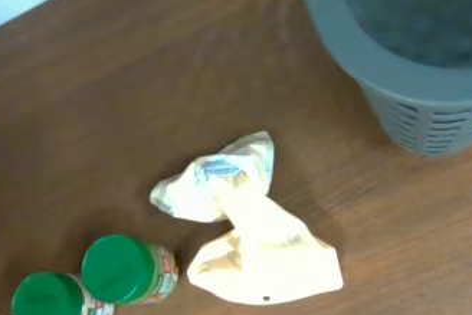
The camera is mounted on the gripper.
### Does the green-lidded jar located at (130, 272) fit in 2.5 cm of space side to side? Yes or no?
no

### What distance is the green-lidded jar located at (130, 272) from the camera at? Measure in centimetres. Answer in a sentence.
The scene depth at the green-lidded jar located at (130, 272) is 44.1 cm.

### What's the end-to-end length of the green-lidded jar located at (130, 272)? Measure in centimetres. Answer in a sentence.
Lengthwise, the green-lidded jar located at (130, 272) comes in at around 9.4 cm.

